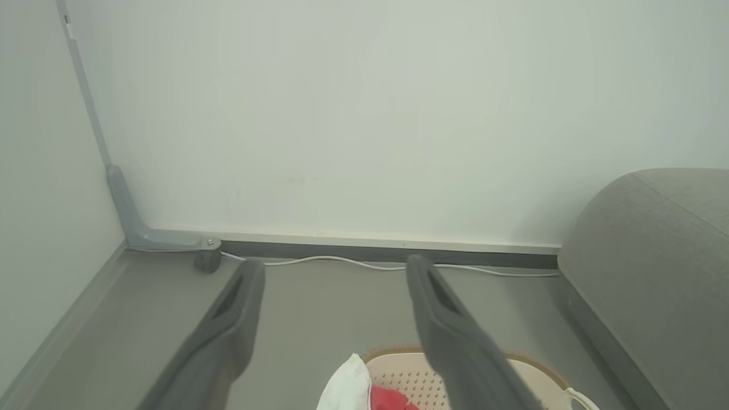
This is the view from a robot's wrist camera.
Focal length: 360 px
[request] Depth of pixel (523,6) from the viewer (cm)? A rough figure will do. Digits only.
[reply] 65
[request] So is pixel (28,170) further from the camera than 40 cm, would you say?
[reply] Yes.
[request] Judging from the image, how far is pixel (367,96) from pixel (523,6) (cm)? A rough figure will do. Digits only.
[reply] 30
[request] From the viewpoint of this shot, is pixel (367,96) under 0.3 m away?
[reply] No.
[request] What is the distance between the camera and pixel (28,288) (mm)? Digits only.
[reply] 496
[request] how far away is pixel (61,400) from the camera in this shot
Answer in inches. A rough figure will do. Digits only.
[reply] 20
